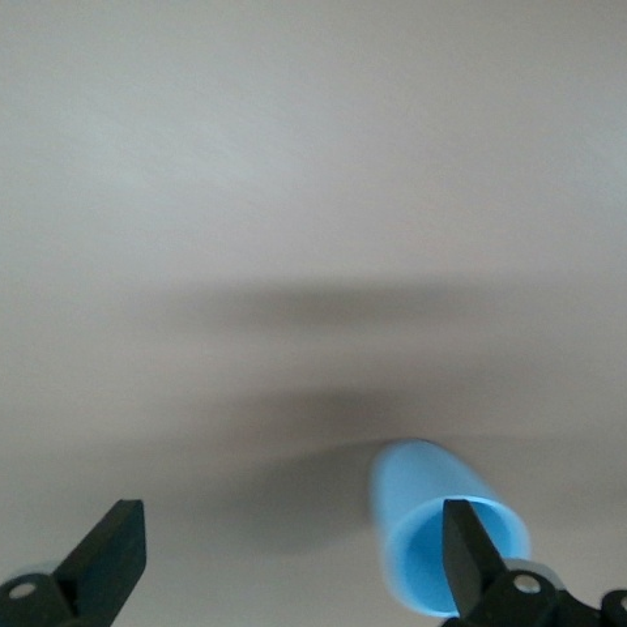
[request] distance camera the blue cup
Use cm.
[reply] 32.5
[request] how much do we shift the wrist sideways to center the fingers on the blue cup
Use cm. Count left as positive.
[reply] -6.8
